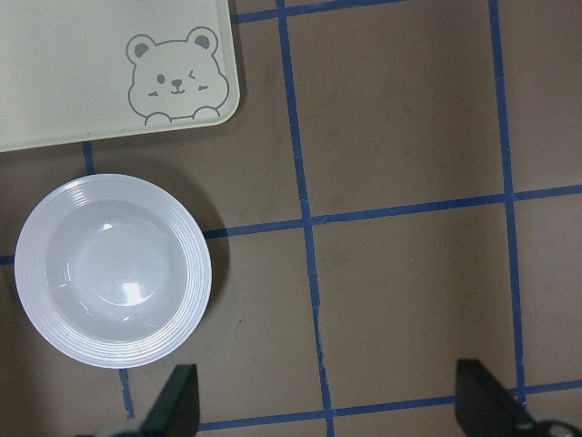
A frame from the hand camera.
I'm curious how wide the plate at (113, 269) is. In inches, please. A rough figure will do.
approx. 9 in

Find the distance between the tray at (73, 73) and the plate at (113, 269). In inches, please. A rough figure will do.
approx. 9 in

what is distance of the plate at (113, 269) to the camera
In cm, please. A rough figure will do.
approx. 50 cm

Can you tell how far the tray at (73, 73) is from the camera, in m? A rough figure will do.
approx. 0.48 m

